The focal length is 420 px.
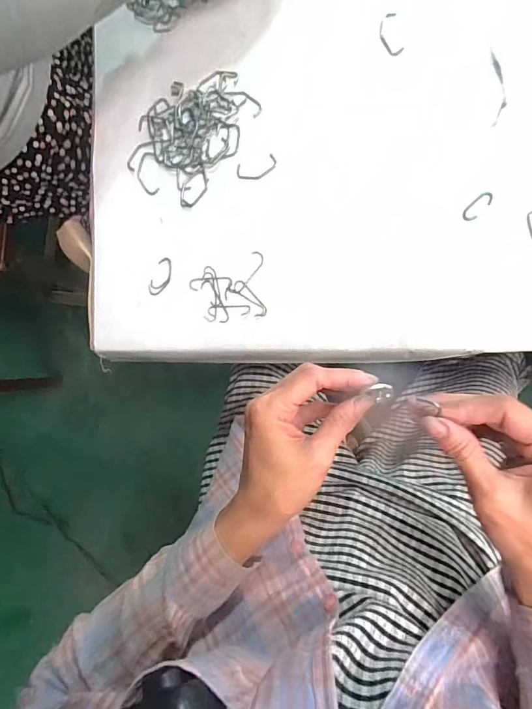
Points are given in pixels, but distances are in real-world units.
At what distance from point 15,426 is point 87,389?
0.910 feet

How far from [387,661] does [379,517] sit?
5.39 inches

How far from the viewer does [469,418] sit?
0.249 metres

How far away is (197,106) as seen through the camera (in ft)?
1.314

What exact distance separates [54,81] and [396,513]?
0.634 meters

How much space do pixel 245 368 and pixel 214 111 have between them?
28.1 cm

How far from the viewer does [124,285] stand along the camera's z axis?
41.1cm

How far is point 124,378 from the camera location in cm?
117.4

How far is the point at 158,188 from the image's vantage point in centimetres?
40.7

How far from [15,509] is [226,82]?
1.365 m

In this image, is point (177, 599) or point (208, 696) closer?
point (208, 696)

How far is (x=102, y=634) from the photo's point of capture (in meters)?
0.296

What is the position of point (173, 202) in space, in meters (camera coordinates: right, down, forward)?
(-0.089, -0.147, 0.407)

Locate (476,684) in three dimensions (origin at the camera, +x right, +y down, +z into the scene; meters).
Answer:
(0.144, 0.225, 0.286)

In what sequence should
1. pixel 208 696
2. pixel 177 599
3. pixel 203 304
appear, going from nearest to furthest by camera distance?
pixel 208 696
pixel 177 599
pixel 203 304

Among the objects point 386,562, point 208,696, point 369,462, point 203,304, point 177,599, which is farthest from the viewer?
point 369,462

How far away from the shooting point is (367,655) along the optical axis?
270 mm

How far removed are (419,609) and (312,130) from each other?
413 millimetres

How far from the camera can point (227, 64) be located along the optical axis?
0.399 m

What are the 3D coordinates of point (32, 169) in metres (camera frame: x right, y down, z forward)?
(-0.294, -0.233, 0.531)

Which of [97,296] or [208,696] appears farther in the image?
[97,296]

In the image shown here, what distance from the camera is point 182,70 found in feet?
1.332

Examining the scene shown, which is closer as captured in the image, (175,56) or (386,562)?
(386,562)
